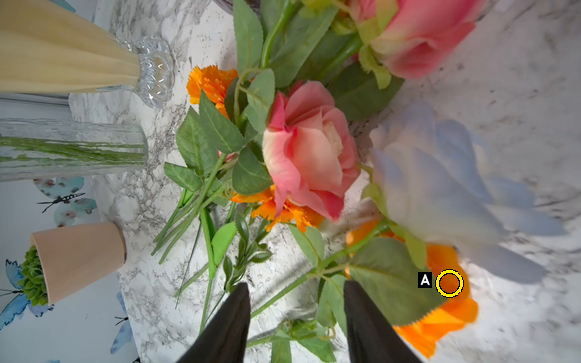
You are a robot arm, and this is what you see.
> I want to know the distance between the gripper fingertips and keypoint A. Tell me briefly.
approx 84 mm
